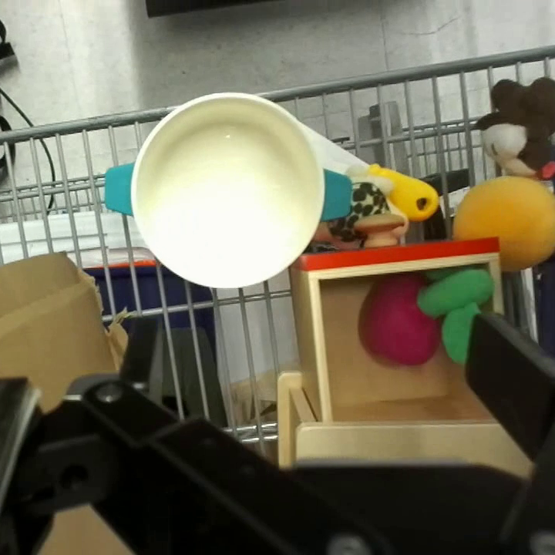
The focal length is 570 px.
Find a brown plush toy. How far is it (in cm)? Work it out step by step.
Pixel: (516, 128)
Edge pixels: (511, 174), (527, 86)
Apparent size = √((527 − 511)² + (174 − 86)²) = 89 px
Actual size ≈ 6.0 cm
Distance = focal length × actual size ÷ apparent size = 570 × 6.0 ÷ 89 = 38.4 cm
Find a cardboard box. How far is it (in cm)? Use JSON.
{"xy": [3, 322], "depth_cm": 30.9}
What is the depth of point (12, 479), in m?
0.094
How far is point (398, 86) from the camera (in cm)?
110.0
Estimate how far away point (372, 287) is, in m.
0.384
